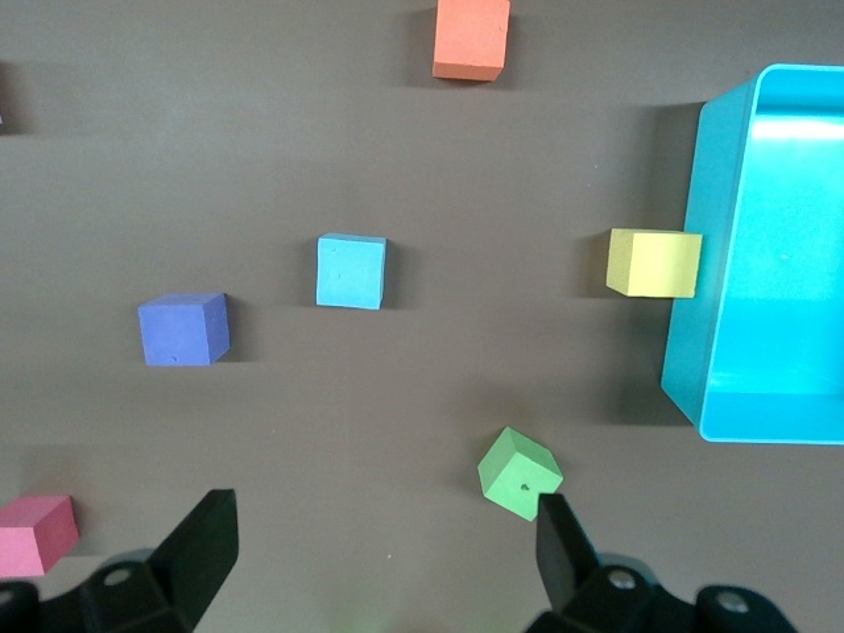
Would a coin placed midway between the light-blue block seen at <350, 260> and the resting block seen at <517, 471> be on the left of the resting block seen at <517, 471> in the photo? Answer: Yes
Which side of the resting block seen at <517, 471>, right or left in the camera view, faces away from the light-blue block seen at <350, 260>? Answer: Right
